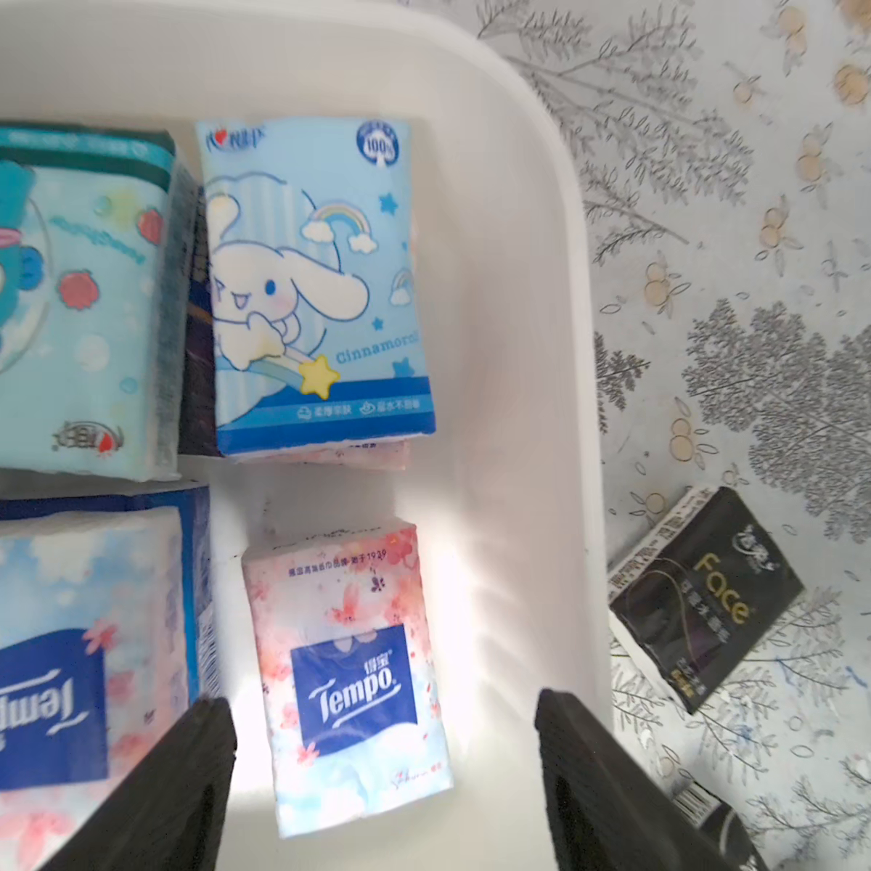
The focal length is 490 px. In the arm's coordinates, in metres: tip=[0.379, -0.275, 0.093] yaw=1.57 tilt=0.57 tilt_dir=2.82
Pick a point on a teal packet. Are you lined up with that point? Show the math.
Teal packet: at (33, 301)
Spot straight below the gripper: (346, 641)
Error right in the picture ≈ -0.069 m
Error up in the picture ≈ 0.079 m
Picture right, in the arm's axes = (cos(yaw), sin(yaw)) = (cos(1.57), sin(1.57)) = (0.001, 1.000)
Picture up, in the arm's axes = (-sin(yaw), cos(yaw)) = (-1.000, 0.001)
Move = error right × picture right + error up × picture up = -0.069 × (0.001, 1.000) + 0.079 × (-1.000, 0.001) = (-0.079, -0.069) m
Target = tip + move = (0.379, -0.275) + (-0.079, -0.069) = (0.300, -0.344) m
Distance to move = √((-0.079)² + (-0.069)²) = 0.105 m
Lined up (within 0.02 m)? 0.105 ≥ 0.02, so no
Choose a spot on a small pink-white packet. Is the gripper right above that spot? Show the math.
Small pink-white packet: at (349, 679)
Spot straight below the gripper: (346, 641)
Error right in the picture ≈ 0.001 m
Error up in the picture ≈ -0.009 m
Picture right, in the arm's axes = (cos(yaw), sin(yaw)) = (cos(1.57), sin(1.57)) = (0.001, 1.000)
Picture up, in the arm's axes = (-sin(yaw), cos(yaw)) = (-1.000, 0.001)
Move = error right × picture right + error up × picture up = 0.001 × (0.001, 1.000) + (-0.009) × (-1.000, 0.001) = (0.009, 0.001) m
Target = tip + move = (0.379, -0.275) + (0.009, 0.001) = (0.388, -0.274) m
Distance to move = √(0.009² + 0.001²) = 0.009 m
Lined up (within 0.02 m)? 0.009 < 0.02, so yes
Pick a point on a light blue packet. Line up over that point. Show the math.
Light blue packet: at (312, 286)
Spot straight below the gripper: (346, 641)
Error right in the picture ≈ -0.011 m
Error up in the picture ≈ 0.084 m
Picture right, in the arm's axes = (cos(yaw), sin(yaw)) = (cos(1.57), sin(1.57)) = (0.001, 1.000)
Picture up, in the arm's axes = (-sin(yaw), cos(yaw)) = (-1.000, 0.001)
Move = error right × picture right + error up × picture up = -0.011 × (0.001, 1.000) + 0.084 × (-1.000, 0.001) = (-0.084, -0.011) m
Target = tip + move = (0.379, -0.275) + (-0.084, -0.011) = (0.295, -0.286) m
Distance to move = √((-0.084)² + (-0.011)²) = 0.085 m
Lined up before moving (within 0.02 m)? 0.085 ≥ 0.02, so no
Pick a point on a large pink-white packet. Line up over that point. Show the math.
Large pink-white packet: at (25, 679)
Spot straight below the gripper: (346, 641)
Error right in the picture ≈ -0.070 m
Error up in the picture ≈ 0.006 m, after correcting for the viewing angle (in raw pixels, the point is below the landing spot)
Picture right, in the arm's axes = (cos(yaw), sin(yaw)) = (cos(1.57), sin(1.57)) = (0.001, 1.000)
Picture up, in the arm's axes = (-sin(yaw), cos(yaw)) = (-1.000, 0.001)
Move = error right × picture right + error up × picture up = -0.070 × (0.001, 1.000) + 0.006 × (-1.000, 0.001) = (-0.006, -0.070) m
Target = tip + move = (0.379, -0.275) + (-0.006, -0.070) = (0.373, -0.345) m
Distance to move = √((-0.006)² + (-0.070)²) = 0.070 m
Lined up before moving (within 0.02 m)? 0.070 ≥ 0.02, so no
